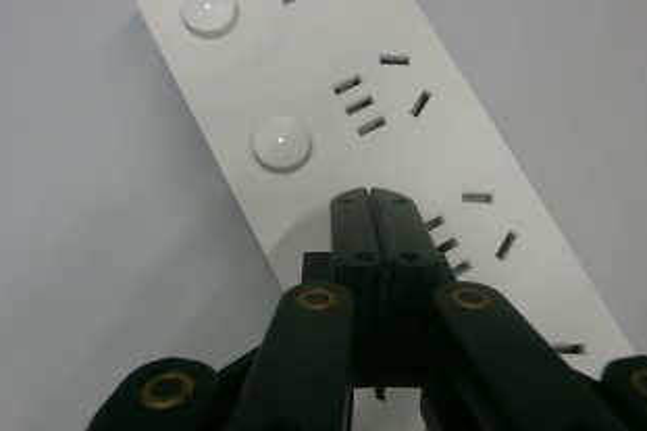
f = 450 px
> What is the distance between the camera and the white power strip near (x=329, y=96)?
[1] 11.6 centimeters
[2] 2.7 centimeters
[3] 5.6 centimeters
[1] 11.6 centimeters
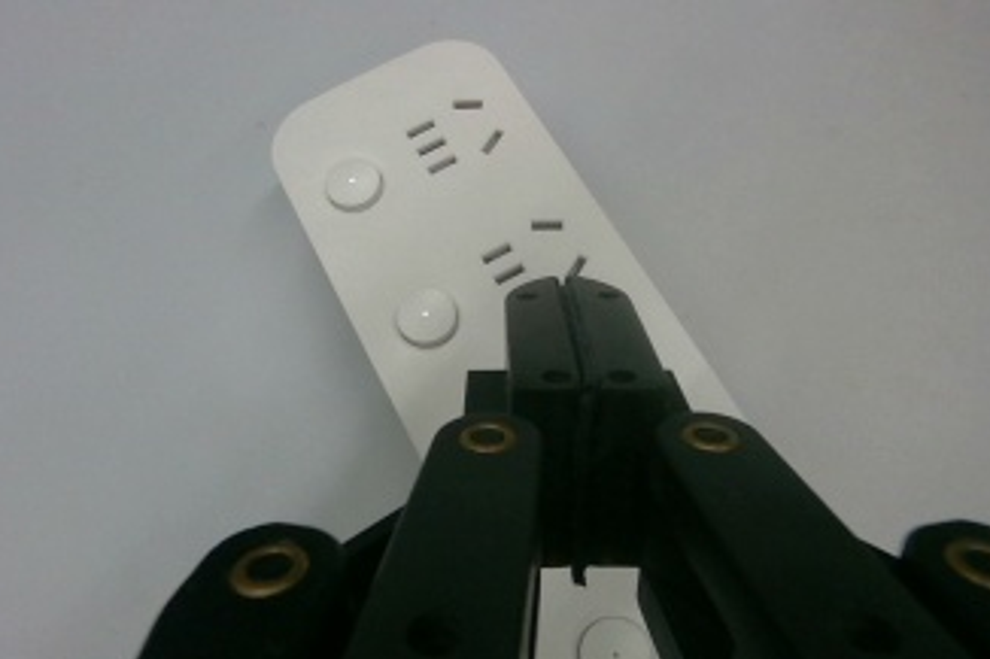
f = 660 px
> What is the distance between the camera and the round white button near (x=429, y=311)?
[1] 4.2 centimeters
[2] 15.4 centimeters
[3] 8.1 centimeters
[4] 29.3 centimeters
[2] 15.4 centimeters
